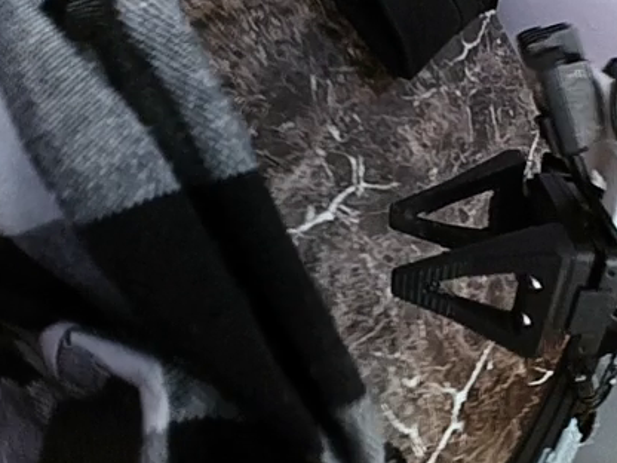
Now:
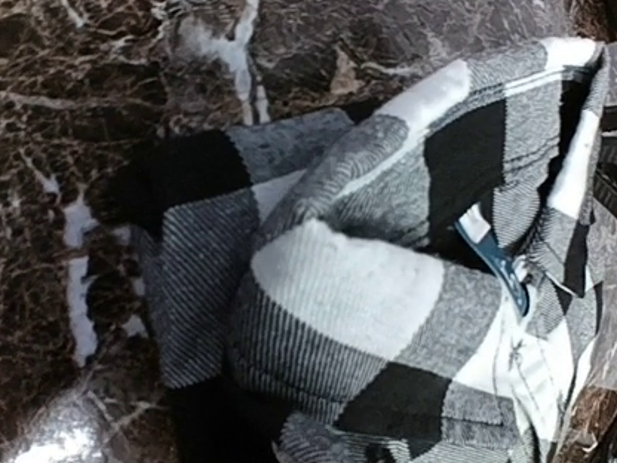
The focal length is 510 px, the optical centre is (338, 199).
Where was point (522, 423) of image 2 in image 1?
hidden
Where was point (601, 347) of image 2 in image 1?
hidden
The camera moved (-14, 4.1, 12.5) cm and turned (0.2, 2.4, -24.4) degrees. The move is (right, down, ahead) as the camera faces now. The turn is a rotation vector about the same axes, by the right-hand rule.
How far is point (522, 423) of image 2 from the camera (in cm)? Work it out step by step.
Match in image 1: hidden, so can't triangulate
Depth ≈ 16.1 cm
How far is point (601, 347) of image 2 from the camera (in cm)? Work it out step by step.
Match in image 1: hidden, so can't triangulate
Depth ≈ 38.9 cm
